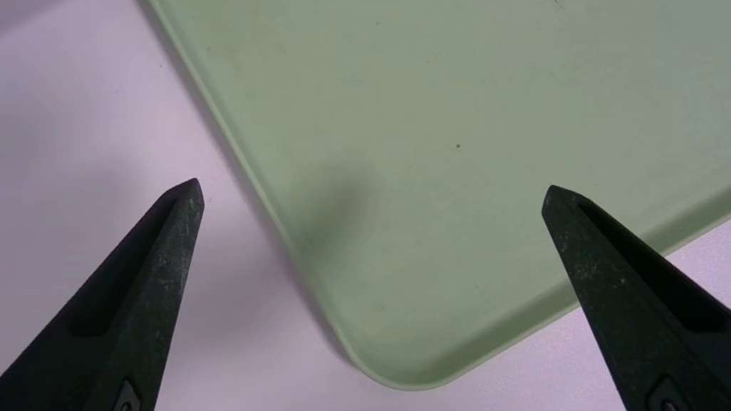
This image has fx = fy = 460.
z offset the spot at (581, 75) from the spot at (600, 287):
118 millimeters
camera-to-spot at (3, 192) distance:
189 millimeters
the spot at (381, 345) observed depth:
209 millimeters
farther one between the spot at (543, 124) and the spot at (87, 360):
the spot at (543, 124)
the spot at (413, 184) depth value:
209 millimeters
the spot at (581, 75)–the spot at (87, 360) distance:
223 millimeters
